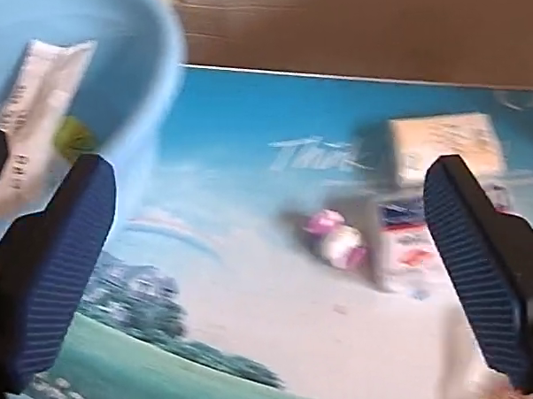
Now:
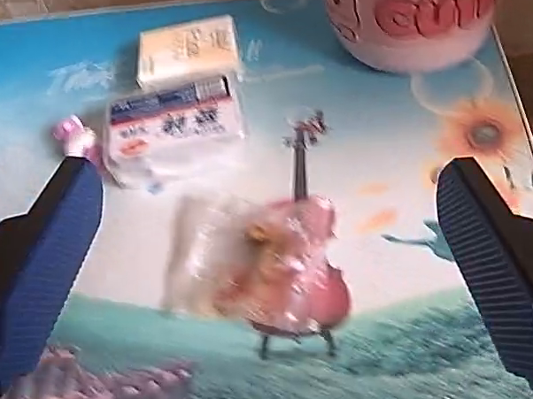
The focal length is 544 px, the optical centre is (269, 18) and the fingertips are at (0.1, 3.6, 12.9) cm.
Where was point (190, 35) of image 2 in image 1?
[450, 131]
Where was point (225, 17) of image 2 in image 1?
[481, 114]
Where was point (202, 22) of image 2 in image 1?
[459, 117]
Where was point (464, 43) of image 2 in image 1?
out of view
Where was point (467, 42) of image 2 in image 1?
out of view
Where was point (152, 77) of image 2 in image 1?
[416, 175]
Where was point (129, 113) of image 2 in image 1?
[405, 218]
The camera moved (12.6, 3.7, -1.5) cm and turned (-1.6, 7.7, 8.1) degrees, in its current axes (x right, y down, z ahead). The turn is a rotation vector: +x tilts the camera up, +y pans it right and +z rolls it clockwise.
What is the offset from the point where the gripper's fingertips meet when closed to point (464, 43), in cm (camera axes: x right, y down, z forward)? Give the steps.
Match in image 1: out of view, so can't triangulate
Depth ≈ 29.4 cm
Right of the camera ≈ 11.1 cm
Down from the camera ≈ 1.5 cm
Offset = (right, down, depth) − fingertips = (11.1, 1.5, 29.4) − (0.1, 3.6, 12.9) = (11.0, -2.1, 16.5) cm
Would closing now pinch that exact spot? no
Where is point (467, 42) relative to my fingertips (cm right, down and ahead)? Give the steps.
Match in image 1: out of view, so can't triangulate
Depth ≈ 29.4 cm
Right of the camera ≈ 11.3 cm
Down from the camera ≈ 1.4 cm
Offset = (right, down, depth) − fingertips = (11.3, 1.4, 29.4) − (0.1, 3.6, 12.9) = (11.2, -2.2, 16.5) cm
Would closing now pinch that exact spot? no
